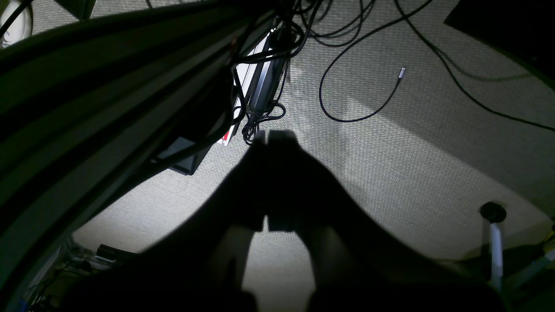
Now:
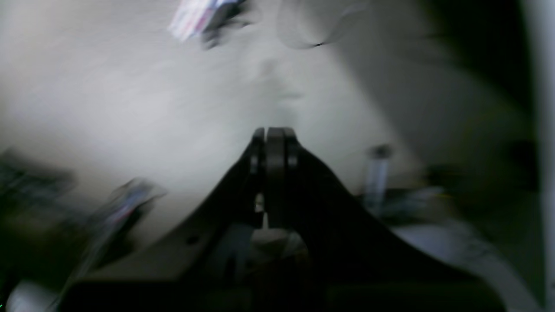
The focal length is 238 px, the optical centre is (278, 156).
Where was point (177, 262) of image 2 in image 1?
on the gripper
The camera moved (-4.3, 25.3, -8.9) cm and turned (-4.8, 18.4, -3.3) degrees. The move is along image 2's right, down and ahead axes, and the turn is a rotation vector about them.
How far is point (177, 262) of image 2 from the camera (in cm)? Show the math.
Match in image 1: it moves with the camera, so can't triangulate
Depth ≈ 5.1 cm
